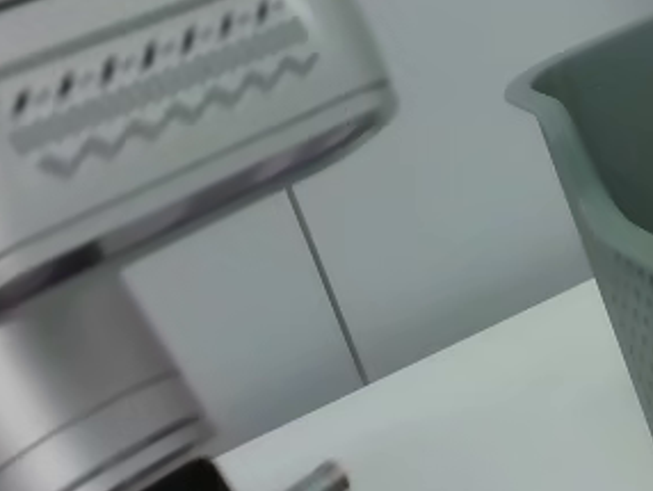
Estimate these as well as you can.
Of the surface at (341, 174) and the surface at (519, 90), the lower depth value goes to the surface at (519, 90).
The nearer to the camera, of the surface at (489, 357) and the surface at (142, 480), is the surface at (142, 480).
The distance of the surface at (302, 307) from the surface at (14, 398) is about 52.5 cm.
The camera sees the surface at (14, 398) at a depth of 29.5 cm.
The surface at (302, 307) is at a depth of 81.8 cm.
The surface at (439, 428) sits 70.9 cm from the camera.
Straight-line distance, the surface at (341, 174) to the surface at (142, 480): 52.0 cm.
